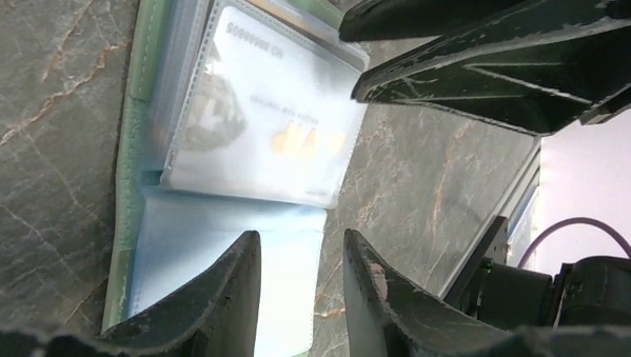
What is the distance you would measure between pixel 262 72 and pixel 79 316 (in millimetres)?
91

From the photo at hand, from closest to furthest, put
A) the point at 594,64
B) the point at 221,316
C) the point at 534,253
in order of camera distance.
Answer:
1. the point at 221,316
2. the point at 594,64
3. the point at 534,253

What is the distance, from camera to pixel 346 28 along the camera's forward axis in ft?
0.560

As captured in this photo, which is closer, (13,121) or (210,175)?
(13,121)

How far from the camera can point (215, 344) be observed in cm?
7.2

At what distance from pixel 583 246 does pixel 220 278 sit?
2.314ft

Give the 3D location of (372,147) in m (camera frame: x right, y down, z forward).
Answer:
(0.031, -0.017, 0.252)

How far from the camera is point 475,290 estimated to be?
0.411 metres

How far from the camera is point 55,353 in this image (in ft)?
0.107

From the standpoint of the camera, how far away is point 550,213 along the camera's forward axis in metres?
0.686

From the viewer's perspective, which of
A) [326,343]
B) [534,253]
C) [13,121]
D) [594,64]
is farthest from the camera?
[534,253]

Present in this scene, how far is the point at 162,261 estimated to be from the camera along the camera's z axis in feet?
0.457

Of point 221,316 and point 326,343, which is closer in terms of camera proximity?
point 221,316

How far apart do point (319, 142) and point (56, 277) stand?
0.100 m

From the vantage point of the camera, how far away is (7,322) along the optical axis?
0.110m

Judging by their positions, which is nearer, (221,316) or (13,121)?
(221,316)

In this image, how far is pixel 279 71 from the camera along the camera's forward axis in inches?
6.04

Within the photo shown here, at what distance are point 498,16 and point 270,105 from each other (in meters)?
0.077

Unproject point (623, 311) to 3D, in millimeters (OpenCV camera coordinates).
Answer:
(229, 99, 340)

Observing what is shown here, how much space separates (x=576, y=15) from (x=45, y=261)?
0.518 feet

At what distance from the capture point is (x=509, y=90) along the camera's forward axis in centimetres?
17.0

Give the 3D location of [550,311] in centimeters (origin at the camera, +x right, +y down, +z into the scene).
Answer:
(19.6, 11.1, 38.2)

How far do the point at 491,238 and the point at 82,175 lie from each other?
1.377 feet
